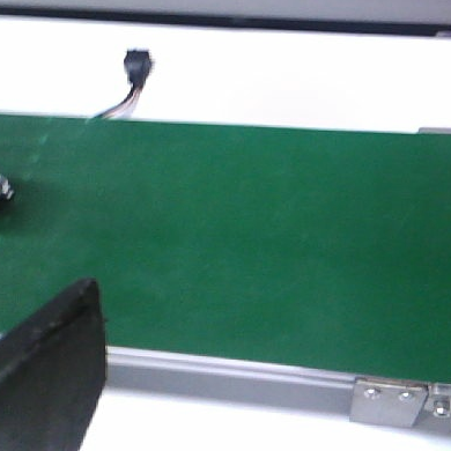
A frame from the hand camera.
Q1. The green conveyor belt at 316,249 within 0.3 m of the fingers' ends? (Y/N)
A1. Y

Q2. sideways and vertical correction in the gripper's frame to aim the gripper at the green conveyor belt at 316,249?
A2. 0.016 m to the right and 0.078 m down

